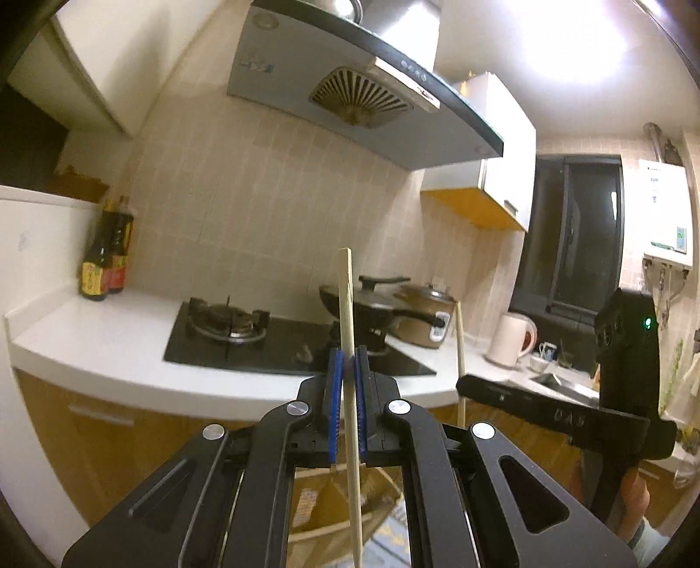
Camera distance of the lidded wok at pixel (x=372, y=302) (millimetres)? Reply in plain English.
Answer: Roughly 765 mm from the viewpoint.
Depth of the surface at (x=387, y=219) from the viewer (millimetres)? Reply in plain English.
Answer: Close to 1155 mm.
Which one is more in the foreground, the gas hob at pixel (x=245, y=341) or the rice cooker at pixel (x=417, y=334)? Reply in plain English.
Answer: I'd say the gas hob.
